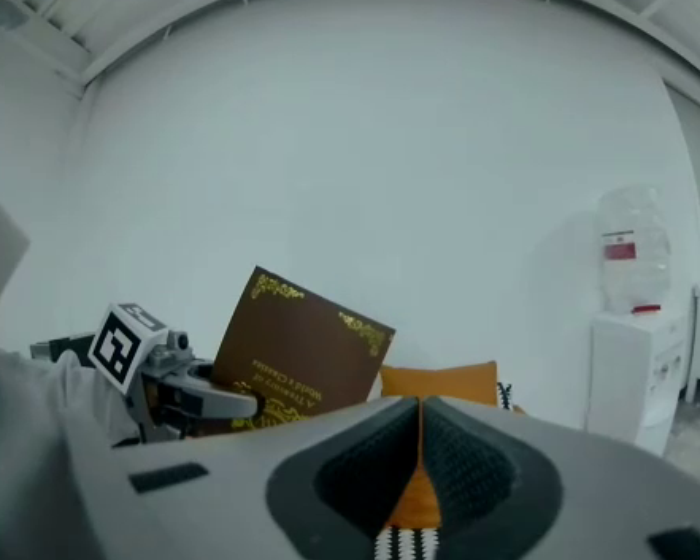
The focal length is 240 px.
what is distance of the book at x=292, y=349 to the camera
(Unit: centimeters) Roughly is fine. The camera is 23 centimeters from the book at x=292, y=349.
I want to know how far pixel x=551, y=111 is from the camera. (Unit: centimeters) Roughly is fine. I'd say 66 centimeters.
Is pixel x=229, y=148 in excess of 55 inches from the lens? No.
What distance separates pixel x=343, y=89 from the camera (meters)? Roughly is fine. Looks like 0.82 meters.
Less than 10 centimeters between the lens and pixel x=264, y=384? No.
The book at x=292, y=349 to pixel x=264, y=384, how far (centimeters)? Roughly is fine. That's roughly 5 centimeters.
